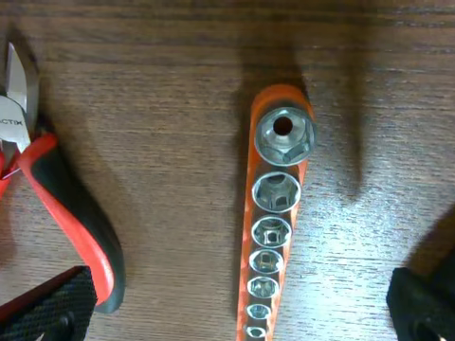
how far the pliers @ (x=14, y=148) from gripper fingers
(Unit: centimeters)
8.4 centimeters
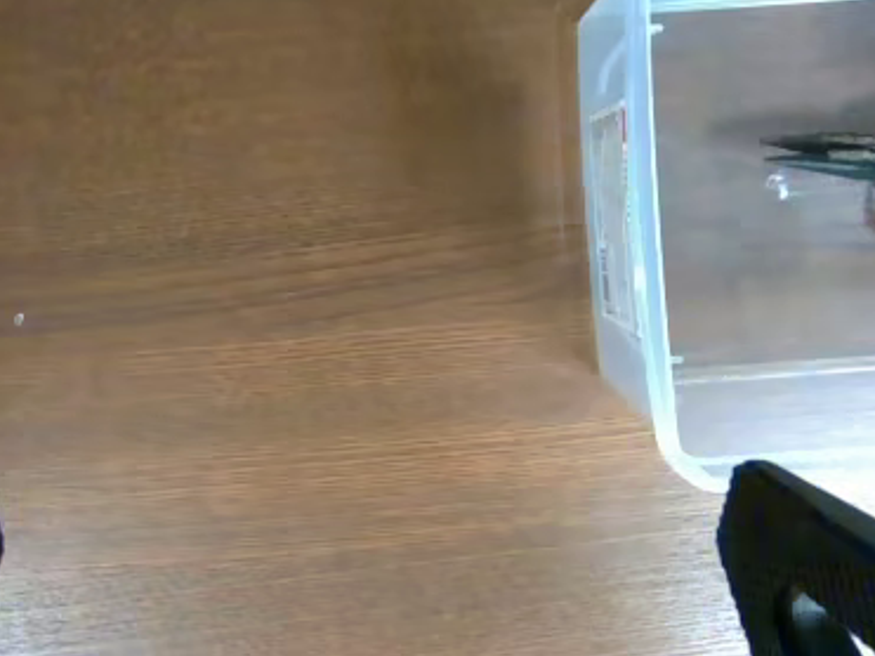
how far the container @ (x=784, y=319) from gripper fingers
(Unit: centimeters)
29.9 centimeters
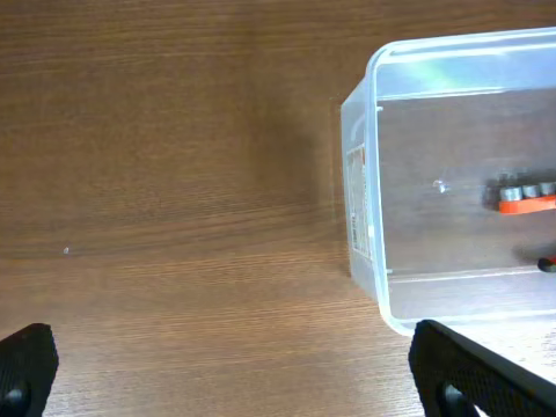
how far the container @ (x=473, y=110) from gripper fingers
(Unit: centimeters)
33.5 centimeters
